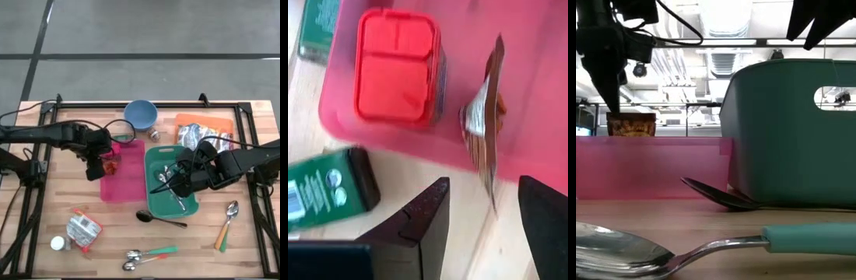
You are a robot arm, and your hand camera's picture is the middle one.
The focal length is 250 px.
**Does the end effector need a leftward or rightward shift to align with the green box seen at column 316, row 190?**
left

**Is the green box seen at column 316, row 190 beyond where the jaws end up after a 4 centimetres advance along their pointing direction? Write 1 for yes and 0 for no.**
1

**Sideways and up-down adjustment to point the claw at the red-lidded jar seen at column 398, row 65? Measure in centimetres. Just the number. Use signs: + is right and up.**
-4.6, 4.8

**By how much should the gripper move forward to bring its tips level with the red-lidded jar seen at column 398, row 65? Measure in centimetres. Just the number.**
5.3

